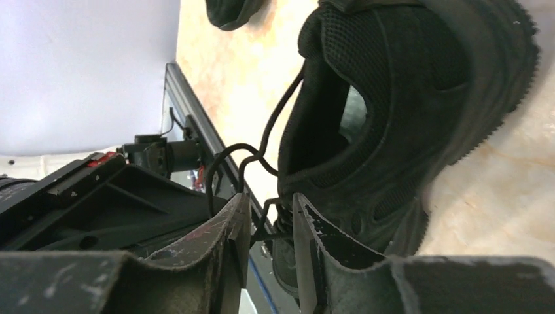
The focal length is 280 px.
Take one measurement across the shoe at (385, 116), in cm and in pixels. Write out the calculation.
Actual size ≈ 11.5 cm
Endpoints: (296, 101), (489, 134)
Apparent size = sqrt((489 - 296)^2 + (134 - 101)^2) = 196 px
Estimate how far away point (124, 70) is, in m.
0.706
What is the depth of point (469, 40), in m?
0.124
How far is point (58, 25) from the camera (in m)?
0.581
